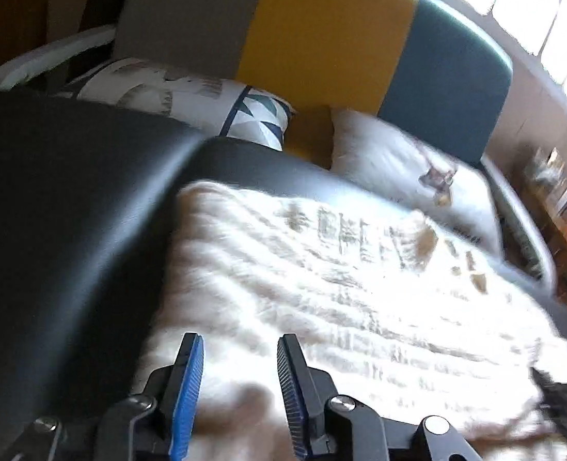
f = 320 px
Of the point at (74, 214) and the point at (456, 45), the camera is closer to the point at (74, 214).
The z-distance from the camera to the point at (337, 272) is 0.219 metres.
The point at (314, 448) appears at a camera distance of 0.066 metres.
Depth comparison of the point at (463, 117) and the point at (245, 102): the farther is the point at (463, 117).
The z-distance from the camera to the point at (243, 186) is 0.283 metres.
